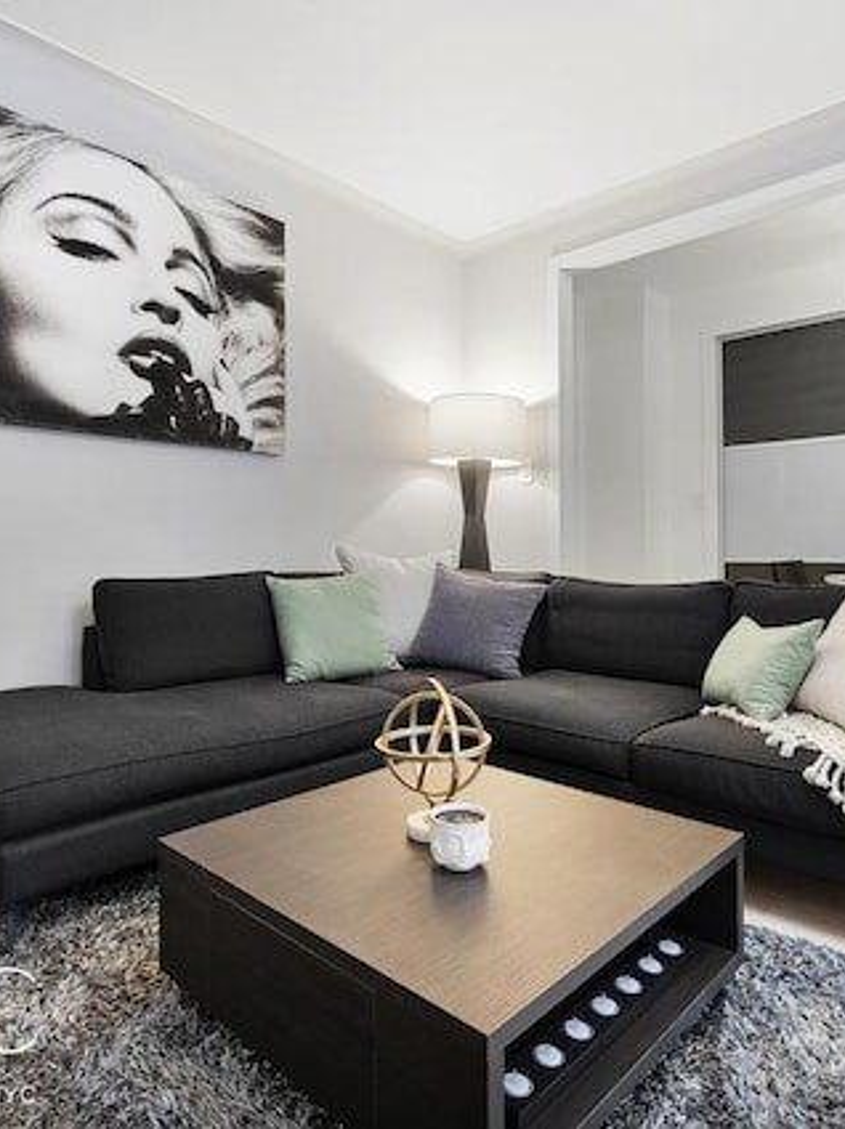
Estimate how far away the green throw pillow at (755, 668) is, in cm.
209.8
